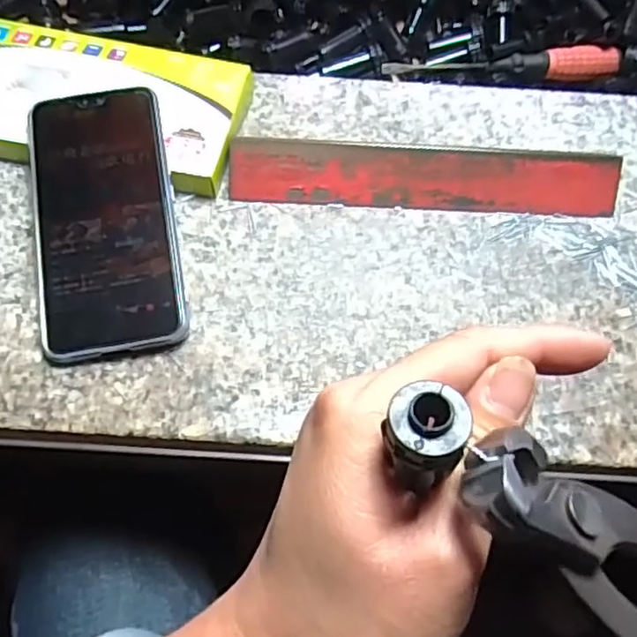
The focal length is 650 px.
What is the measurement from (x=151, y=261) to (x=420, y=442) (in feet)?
0.801

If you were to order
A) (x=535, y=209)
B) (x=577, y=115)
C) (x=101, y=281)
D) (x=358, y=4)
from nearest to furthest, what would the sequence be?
(x=101, y=281)
(x=535, y=209)
(x=577, y=115)
(x=358, y=4)

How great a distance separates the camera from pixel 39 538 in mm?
416

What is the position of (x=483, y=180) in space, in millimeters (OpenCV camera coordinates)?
(99, -82, 388)

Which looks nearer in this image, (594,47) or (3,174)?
(3,174)

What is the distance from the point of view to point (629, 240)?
38.9 cm

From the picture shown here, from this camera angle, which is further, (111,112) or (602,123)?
(602,123)

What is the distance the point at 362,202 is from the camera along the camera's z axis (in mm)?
393

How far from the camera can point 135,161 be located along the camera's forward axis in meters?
0.368

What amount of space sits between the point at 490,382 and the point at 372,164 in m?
0.240

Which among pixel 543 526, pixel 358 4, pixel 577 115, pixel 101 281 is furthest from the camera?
pixel 358 4

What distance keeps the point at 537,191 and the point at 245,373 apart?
0.206 metres

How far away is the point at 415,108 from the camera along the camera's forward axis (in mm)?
435

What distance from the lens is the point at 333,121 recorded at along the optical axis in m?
0.427

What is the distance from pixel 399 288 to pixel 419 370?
0.199 m

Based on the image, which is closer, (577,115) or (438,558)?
(438,558)

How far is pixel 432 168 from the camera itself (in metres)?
0.388

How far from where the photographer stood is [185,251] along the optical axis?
37.6 cm

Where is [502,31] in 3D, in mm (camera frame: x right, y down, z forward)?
(130, -203, 458)

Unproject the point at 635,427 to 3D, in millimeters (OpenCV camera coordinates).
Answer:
(163, 56, 334)

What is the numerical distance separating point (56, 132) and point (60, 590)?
10.84 inches

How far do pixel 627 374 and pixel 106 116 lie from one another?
1.068 ft

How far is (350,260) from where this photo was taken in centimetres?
37.7
